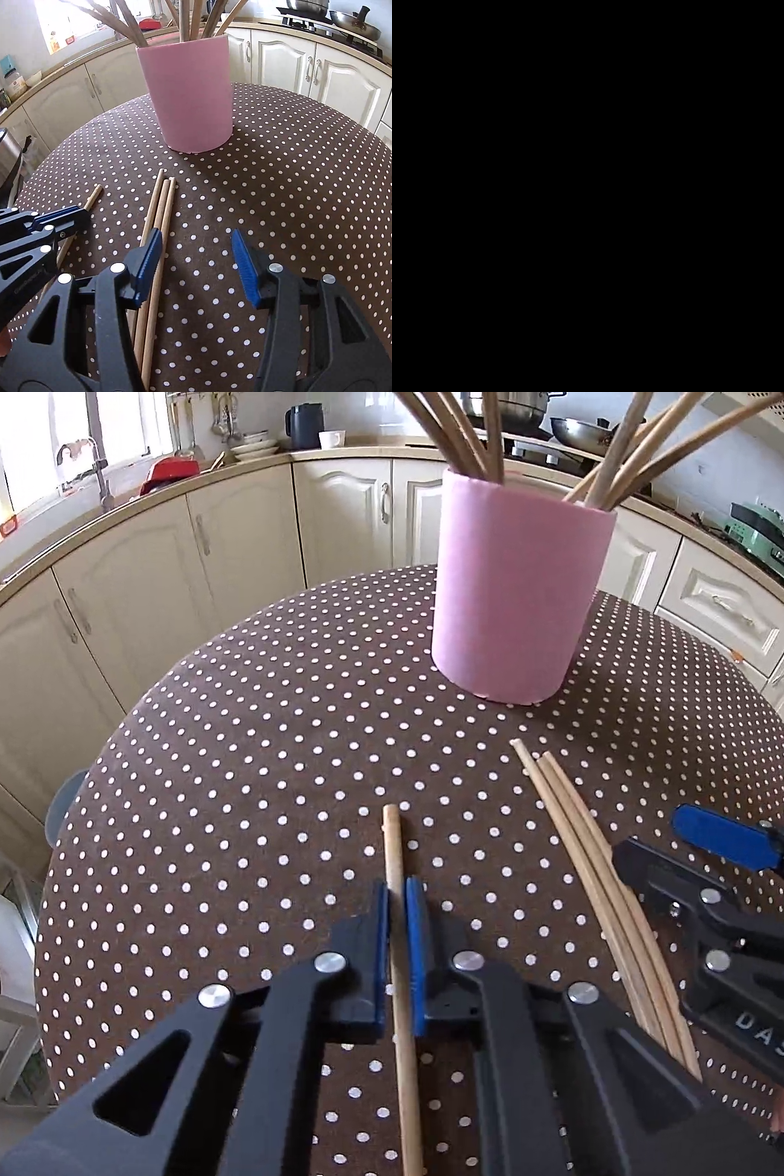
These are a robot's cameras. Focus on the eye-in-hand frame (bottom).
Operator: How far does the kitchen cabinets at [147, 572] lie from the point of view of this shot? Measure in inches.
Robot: The camera is 28.6 inches from the kitchen cabinets at [147, 572].
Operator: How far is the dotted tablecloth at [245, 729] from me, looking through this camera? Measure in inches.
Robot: Its depth is about 6.8 inches.
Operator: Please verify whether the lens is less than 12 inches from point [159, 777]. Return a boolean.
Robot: True
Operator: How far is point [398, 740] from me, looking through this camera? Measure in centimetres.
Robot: Somewhere near 16.7 centimetres.
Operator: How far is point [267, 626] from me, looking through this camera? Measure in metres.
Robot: About 0.229 metres from the camera.
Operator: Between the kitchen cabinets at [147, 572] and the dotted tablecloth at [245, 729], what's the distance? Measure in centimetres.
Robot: roughly 98.0 centimetres
